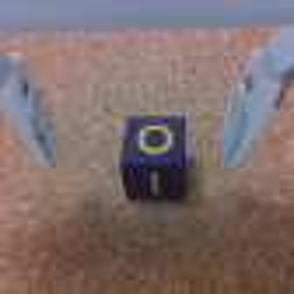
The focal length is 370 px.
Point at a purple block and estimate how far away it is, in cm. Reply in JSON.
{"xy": [155, 159], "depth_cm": 18.5}
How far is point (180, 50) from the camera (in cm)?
30.8
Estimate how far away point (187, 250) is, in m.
0.193
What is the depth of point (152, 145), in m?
0.191
